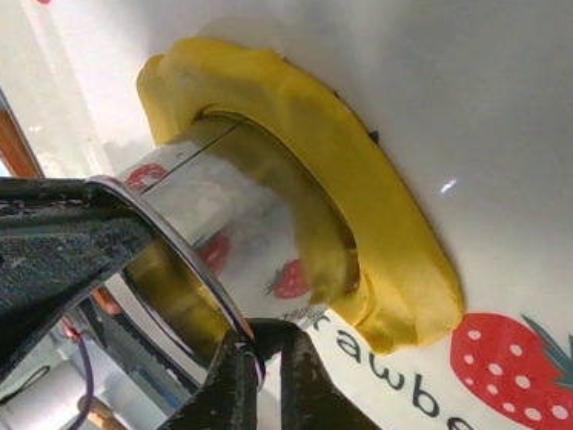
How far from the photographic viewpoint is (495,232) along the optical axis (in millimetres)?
110

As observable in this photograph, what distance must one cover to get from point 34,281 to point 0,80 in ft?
0.37

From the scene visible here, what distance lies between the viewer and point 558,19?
0.08m

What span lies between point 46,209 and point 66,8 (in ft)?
0.23

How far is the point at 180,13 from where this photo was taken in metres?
0.14

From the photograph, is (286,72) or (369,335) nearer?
(286,72)

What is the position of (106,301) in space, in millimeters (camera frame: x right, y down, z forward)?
(-123, 60, 448)

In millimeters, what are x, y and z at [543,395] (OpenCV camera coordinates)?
(50, 36, 128)

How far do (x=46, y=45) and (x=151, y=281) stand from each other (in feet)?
0.33

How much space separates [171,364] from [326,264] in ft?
0.98

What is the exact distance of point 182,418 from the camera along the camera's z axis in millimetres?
90

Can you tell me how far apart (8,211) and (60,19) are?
0.249 ft

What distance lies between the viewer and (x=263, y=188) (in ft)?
0.45

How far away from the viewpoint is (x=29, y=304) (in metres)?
0.16

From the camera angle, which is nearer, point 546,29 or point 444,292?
point 546,29

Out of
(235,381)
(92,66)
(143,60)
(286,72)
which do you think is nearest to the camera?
(235,381)

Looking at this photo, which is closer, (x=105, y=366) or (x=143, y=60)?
(x=143, y=60)

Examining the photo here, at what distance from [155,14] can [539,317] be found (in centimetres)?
10.4

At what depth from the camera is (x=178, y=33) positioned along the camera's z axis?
14.9cm

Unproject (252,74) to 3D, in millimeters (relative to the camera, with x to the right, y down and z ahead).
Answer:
(-7, -27, 129)

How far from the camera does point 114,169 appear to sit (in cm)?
24.2

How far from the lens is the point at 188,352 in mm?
164

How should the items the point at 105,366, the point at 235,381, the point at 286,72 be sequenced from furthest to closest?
the point at 105,366, the point at 286,72, the point at 235,381
